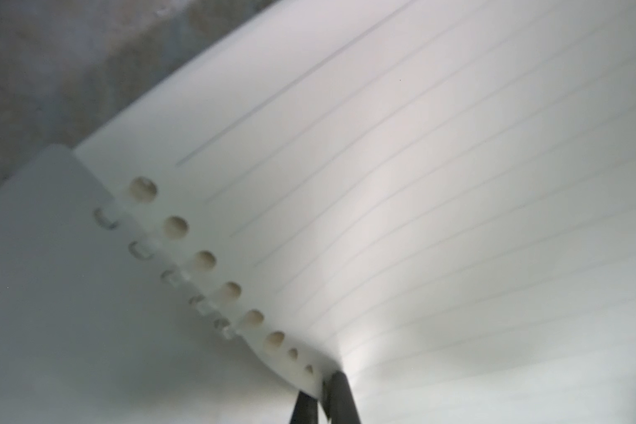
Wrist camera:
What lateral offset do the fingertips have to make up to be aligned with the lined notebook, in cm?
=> right 2.5
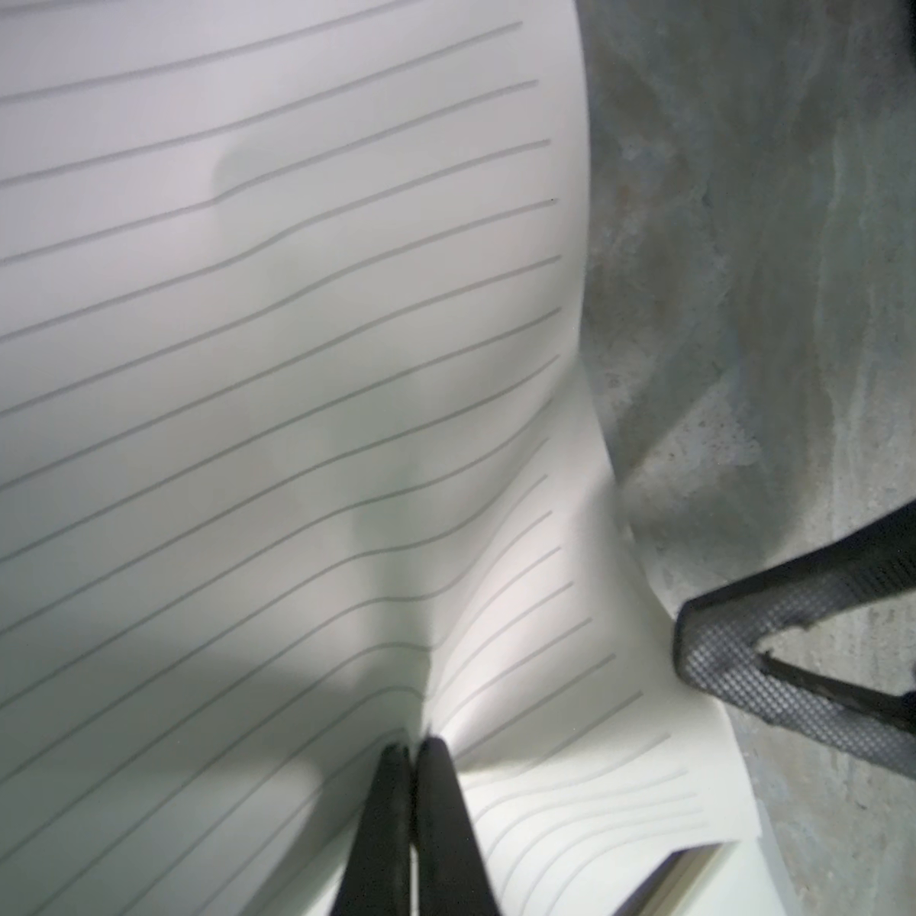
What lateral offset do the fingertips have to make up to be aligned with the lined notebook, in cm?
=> left 3.7
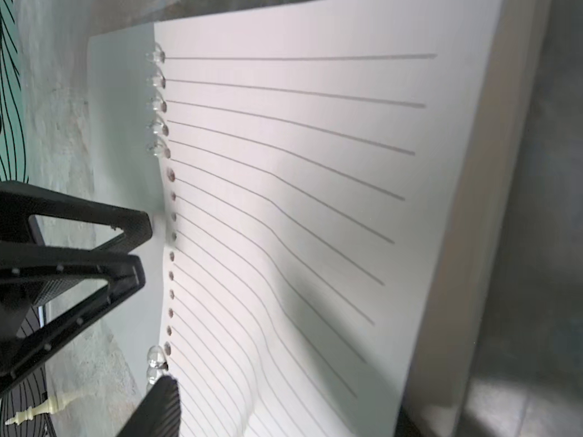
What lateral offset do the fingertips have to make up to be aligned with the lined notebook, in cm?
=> right 2.0
